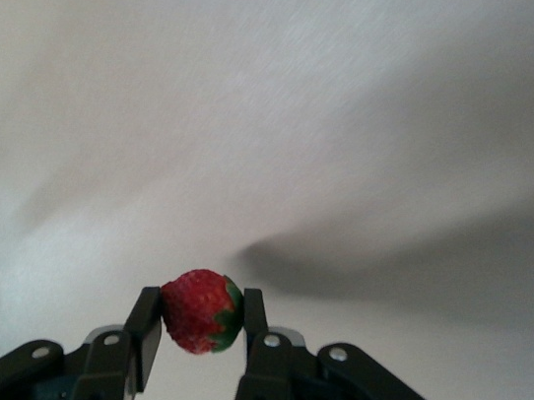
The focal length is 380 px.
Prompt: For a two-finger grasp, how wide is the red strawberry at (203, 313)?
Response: 1.2 inches.

